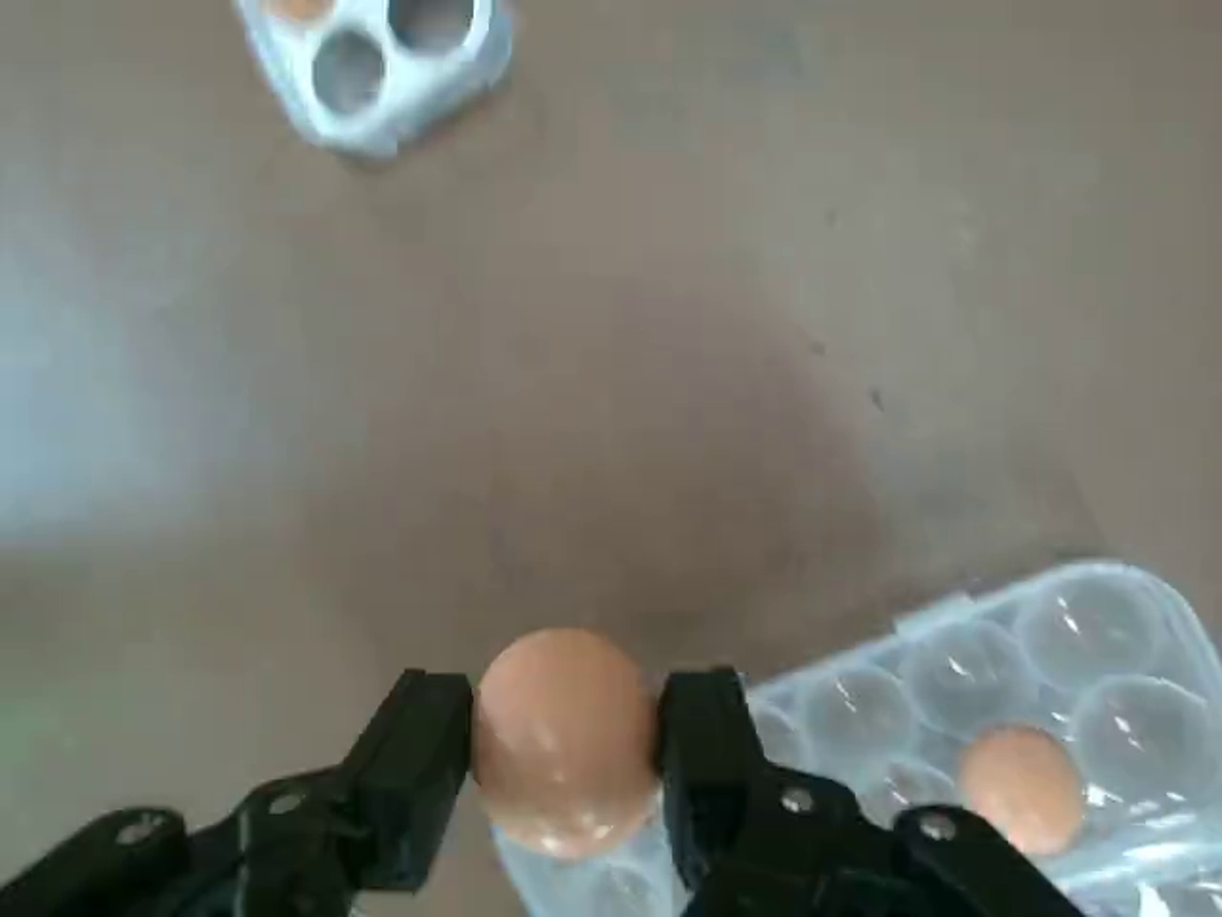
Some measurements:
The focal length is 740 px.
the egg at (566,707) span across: 0.030 meters
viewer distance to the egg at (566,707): 0.122 meters
